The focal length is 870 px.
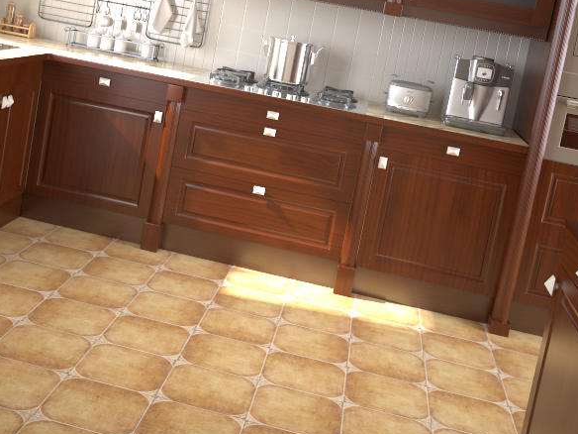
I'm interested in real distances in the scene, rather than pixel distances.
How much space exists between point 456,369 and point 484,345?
35 centimetres

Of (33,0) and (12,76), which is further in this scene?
(33,0)

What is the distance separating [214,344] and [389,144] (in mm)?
1231

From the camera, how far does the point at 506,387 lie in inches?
134

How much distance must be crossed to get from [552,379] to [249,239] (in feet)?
6.15

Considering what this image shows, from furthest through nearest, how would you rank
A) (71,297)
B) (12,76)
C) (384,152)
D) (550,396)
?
(384,152), (12,76), (71,297), (550,396)

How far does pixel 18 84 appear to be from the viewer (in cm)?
372

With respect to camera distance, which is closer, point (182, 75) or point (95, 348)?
point (95, 348)

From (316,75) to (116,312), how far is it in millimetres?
1721

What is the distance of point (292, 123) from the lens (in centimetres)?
389

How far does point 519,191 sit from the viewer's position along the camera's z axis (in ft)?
12.5

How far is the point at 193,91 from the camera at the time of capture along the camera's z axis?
391 cm

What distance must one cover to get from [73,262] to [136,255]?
334 mm

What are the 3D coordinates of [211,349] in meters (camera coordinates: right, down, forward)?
(-0.28, 0.46, 3.17)

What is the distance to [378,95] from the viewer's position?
4401mm

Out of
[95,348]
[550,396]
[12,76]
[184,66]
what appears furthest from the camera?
[184,66]

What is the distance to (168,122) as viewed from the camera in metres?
3.93

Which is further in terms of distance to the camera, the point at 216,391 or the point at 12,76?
the point at 12,76

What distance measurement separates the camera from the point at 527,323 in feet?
13.2

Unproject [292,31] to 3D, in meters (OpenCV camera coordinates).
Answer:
(0.02, -0.93, 4.37)

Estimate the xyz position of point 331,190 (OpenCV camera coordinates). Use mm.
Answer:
(186, -119, 3947)

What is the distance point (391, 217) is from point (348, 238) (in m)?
0.21

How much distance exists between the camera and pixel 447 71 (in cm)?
434
